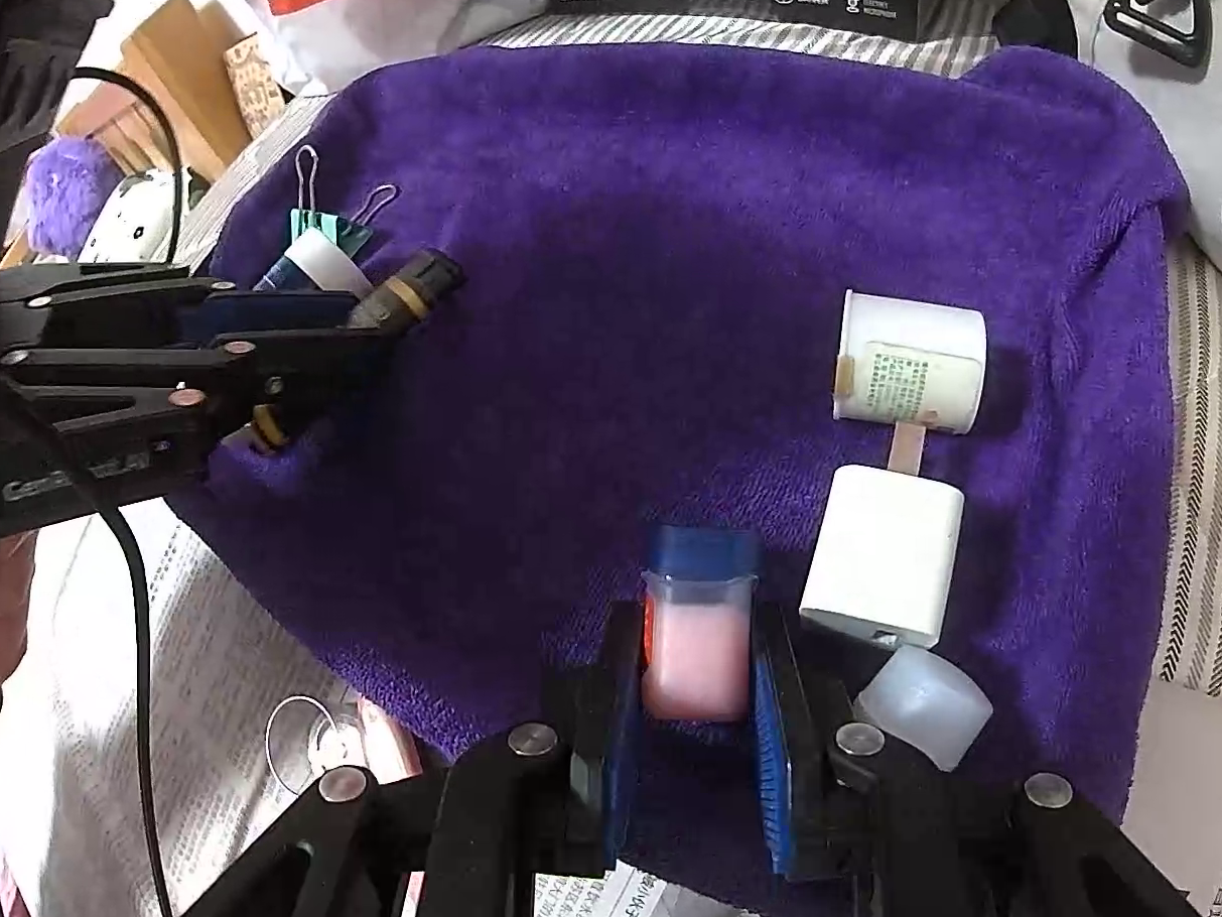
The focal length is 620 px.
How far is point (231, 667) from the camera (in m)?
0.150
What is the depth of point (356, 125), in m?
0.229
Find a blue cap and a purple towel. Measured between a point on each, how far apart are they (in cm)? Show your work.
Blue cap: at (681, 552), depth ≈ 10.3 cm
Purple towel: at (659, 221), depth ≈ 18.4 cm
Offset across the image ≈ 9.1 cm
Depth offset = 18.4 - 10.3 = 8.1 cm
Total distance = sqrt(offset across the image^2 + depth offset^2) = sqrt(9.1^2 + 8.1^2) = 12.2 cm
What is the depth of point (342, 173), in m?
0.229
